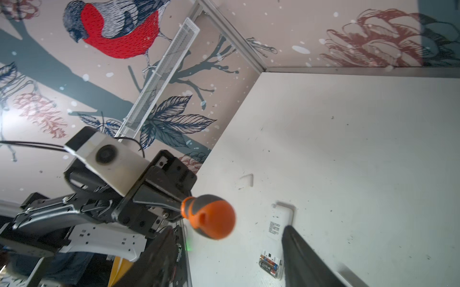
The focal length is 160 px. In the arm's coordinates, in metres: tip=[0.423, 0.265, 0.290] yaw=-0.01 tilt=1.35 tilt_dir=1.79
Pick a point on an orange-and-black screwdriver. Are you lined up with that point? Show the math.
Orange-and-black screwdriver: pixel (211, 218)
Going straight down, the gripper lands at: (227, 233)
Error right in the image ≈ -0.003 m
Error up in the image ≈ 0.006 m
Image right, in the arm's axes = (cos(yaw), sin(yaw)) = (cos(-0.01), sin(-0.01)) = (1.000, -0.010)
Image up, in the arm's axes = (-sin(yaw), cos(yaw)) = (0.010, 1.000)
Move = error right × image right + error up × image up = -0.003 × (1.000, -0.010) + 0.006 × (0.010, 1.000) = (-0.003, 0.006) m
Goal = tip + move = (0.423, 0.265) + (-0.003, 0.006) = (0.420, 0.271) m
Distance to move = √((-0.003)² + 0.006²) = 0.007 m
Lined up (within 0.02 m)? 0.007 < 0.02, so yes
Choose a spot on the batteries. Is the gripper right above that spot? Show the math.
Batteries: pixel (270, 264)
Going straight down, the gripper lands at: (227, 233)
Error right in the image ≈ -0.149 m (measured in the arm's xy plane; from this camera angle, the point appears right of the landing spot)
Error up in the image ≈ 0.037 m (measured in the arm's xy plane; from this camera angle, the point appears below the landing spot)
Image right, in the arm's axes = (cos(yaw), sin(yaw)) = (cos(-0.01), sin(-0.01)) = (1.000, -0.010)
Image up, in the arm's axes = (-sin(yaw), cos(yaw)) = (0.010, 1.000)
Move = error right × image right + error up × image up = -0.149 × (1.000, -0.010) + 0.037 × (0.010, 1.000) = (-0.149, 0.038) m
Goal = tip + move = (0.423, 0.265) + (-0.149, 0.038) = (0.274, 0.303) m
Distance to move = √((-0.149)² + 0.038²) = 0.154 m
Lined up (within 0.02 m)? 0.154 ≥ 0.02, so no
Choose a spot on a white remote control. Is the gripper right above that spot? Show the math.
White remote control: pixel (275, 223)
Going straight down, the gripper lands at: (227, 233)
Error right in the image ≈ -0.114 m (measured in the arm's xy plane; from this camera angle, the point appears right of the landing spot)
Error up in the image ≈ 0.100 m
Image right, in the arm's axes = (cos(yaw), sin(yaw)) = (cos(-0.01), sin(-0.01)) = (1.000, -0.010)
Image up, in the arm's axes = (-sin(yaw), cos(yaw)) = (0.010, 1.000)
Move = error right × image right + error up × image up = -0.114 × (1.000, -0.010) + 0.100 × (0.010, 1.000) = (-0.113, 0.101) m
Goal = tip + move = (0.423, 0.265) + (-0.113, 0.101) = (0.310, 0.366) m
Distance to move = √((-0.113)² + 0.101²) = 0.152 m
Lined up (within 0.02 m)? 0.152 ≥ 0.02, so no
